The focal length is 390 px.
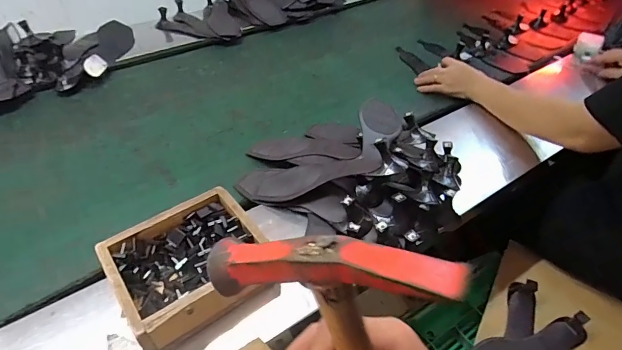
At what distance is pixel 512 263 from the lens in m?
0.794

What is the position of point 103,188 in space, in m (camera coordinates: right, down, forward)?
(-0.351, 0.023, 0.665)

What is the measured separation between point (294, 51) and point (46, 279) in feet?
2.377

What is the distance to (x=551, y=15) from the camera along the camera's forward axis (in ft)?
4.013

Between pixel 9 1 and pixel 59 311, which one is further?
pixel 9 1

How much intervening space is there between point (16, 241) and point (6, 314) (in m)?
0.124

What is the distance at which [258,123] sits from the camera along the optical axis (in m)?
0.802

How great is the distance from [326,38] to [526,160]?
0.607 metres

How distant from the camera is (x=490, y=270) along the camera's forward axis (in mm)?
799

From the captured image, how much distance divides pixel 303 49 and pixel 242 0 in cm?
28.6

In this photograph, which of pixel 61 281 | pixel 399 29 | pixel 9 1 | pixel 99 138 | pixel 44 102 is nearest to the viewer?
pixel 61 281

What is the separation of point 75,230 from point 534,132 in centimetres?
79.6

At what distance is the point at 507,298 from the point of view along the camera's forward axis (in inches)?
29.30

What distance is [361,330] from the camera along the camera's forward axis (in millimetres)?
230

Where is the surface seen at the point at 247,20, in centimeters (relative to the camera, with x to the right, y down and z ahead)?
(-17.7, -43.3, 110.0)

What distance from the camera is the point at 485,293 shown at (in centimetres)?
76.1

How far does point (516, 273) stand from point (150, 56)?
94.8cm

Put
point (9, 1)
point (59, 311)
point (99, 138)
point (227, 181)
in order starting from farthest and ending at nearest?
point (9, 1)
point (99, 138)
point (227, 181)
point (59, 311)

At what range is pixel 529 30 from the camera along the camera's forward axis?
113.2 centimetres

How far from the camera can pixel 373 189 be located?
0.587 m

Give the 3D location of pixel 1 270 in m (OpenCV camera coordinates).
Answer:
(-0.440, 0.135, 0.558)

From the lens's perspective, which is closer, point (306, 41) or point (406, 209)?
point (406, 209)

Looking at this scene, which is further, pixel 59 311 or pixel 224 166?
pixel 224 166
